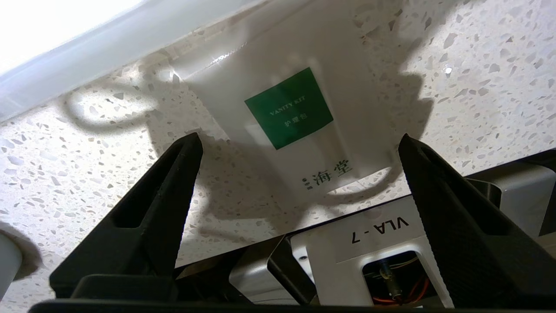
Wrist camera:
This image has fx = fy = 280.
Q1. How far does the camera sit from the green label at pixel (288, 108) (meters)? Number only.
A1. 0.121

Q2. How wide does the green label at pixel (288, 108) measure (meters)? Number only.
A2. 0.030

